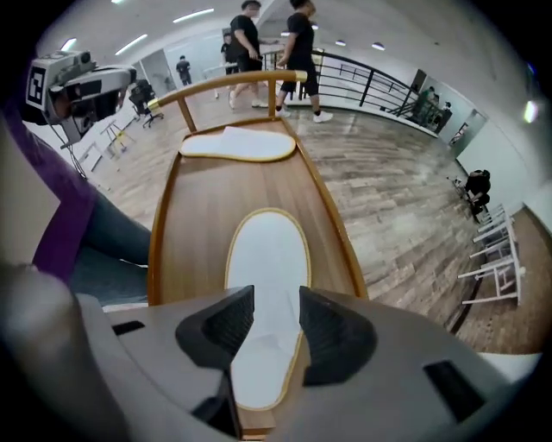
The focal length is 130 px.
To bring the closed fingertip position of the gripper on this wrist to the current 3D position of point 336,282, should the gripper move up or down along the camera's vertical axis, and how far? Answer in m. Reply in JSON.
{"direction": "down", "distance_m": 0.021}

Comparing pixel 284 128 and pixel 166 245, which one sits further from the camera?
pixel 284 128

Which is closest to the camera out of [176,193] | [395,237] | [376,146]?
[176,193]

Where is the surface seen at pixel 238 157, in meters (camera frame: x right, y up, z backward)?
(-0.073, 0.136, -0.241)

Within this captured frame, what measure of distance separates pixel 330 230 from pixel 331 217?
0.060ft

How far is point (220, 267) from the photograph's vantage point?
16.1cm

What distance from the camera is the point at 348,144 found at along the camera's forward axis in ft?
4.420

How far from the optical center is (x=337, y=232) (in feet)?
0.563

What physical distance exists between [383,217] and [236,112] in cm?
260.5

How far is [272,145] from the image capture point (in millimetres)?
244

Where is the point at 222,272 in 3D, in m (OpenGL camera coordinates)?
(-0.069, -0.062, -0.158)

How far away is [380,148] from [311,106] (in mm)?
1447

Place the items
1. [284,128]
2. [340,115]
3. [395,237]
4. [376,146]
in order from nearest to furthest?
[284,128], [395,237], [376,146], [340,115]

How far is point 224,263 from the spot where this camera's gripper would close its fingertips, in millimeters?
82

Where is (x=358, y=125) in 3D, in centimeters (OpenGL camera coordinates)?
(136.6, 163.1, -162.0)

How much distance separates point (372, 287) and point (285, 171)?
37.85 inches

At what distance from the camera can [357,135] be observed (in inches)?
57.54

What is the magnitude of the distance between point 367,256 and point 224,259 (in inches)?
38.89

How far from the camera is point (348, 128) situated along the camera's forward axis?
1547 mm

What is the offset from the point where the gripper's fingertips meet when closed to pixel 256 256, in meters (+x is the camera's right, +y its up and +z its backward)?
(-0.016, 0.013, -0.055)

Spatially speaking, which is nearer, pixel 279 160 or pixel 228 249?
pixel 228 249

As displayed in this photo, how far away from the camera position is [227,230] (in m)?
0.182

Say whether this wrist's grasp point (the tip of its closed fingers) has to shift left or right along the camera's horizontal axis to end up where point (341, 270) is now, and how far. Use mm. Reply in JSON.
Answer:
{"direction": "right", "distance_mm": 94}

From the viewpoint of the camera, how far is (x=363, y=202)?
99.4 centimetres

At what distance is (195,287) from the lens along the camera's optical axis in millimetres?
148

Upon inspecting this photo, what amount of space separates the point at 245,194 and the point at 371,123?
9.933 feet
